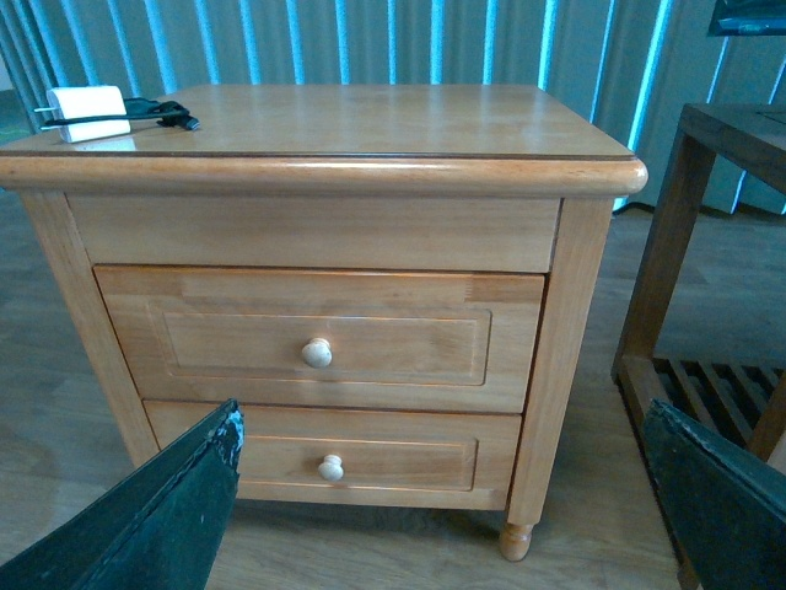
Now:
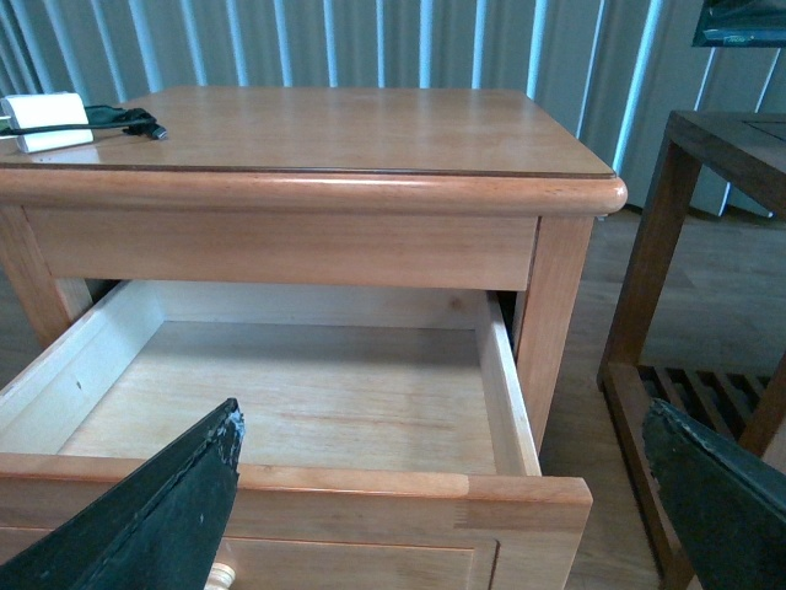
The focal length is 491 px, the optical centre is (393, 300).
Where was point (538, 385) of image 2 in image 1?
[559, 367]
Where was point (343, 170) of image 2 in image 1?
[372, 155]
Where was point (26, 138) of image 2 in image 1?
[70, 128]
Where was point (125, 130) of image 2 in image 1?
[160, 122]
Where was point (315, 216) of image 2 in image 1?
[344, 200]
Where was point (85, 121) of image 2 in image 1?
[124, 112]
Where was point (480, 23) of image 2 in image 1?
[491, 23]
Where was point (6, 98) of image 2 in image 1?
[51, 91]
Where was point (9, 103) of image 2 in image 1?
[54, 95]
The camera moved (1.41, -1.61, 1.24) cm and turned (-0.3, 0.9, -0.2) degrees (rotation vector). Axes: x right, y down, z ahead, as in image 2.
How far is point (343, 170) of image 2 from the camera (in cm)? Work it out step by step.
Same point in image 1: (372, 155)
Lens distortion: small
Without the rotation = (372, 155) rotated by (0.3, -0.9, 0.2) degrees = (365, 152)
Parallax in x = 365 − 343 = 22 px
Pixels from centre = 365 − 393 = -28 px
Depth = (focal length × move right − pixels from centre × move ahead) ÷ parallax = (491 × 1.41 − (-28) × 1.24) ÷ 22 = (692.31 − (-34.72)) ÷ 22 = 727.03 ÷ 22 = 33.0 cm
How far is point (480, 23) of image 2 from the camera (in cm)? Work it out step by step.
Same point in image 1: (491, 23)
Lens distortion: small
Without the rotation = (491, 23) rotated by (0.3, -0.9, 0.2) degrees = (484, 21)
Parallax in x = 484 − 480 = 4 px, too small to triangulate
Depth by eye ≈ 140.3 cm
